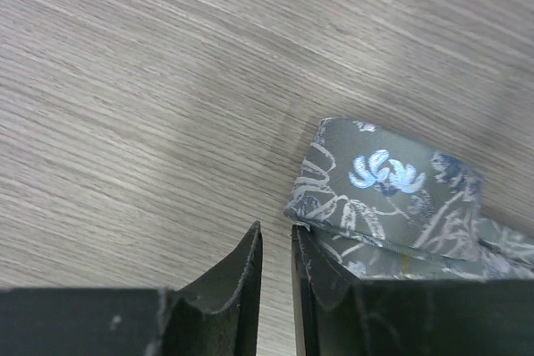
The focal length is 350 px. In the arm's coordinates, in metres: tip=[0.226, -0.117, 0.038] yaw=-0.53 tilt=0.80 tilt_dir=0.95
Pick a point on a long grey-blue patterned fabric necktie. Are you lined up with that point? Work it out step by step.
Long grey-blue patterned fabric necktie: pixel (388, 203)
Spot straight below the gripper: (274, 223)
Offset right in the picture ≈ 0.040 m
Offset up in the picture ≈ 0.015 m
Picture right, in the arm's axes = (cos(yaw), sin(yaw)) = (cos(-0.53), sin(-0.53)) = (0.863, -0.506)
Picture up, in the arm's axes = (-sin(yaw), cos(yaw)) = (0.506, 0.863)
Move = offset right × picture right + offset up × picture up = 0.040 × (0.863, -0.506) + 0.015 × (0.506, 0.863) = (0.042, -0.007) m
New position = tip + move = (0.226, -0.117) + (0.042, -0.007) = (0.268, -0.124) m
Distance to move = √(0.042² + (-0.007)²) = 0.043 m
Lined up (within 0.02 m)? 0.043 ≥ 0.02, so no
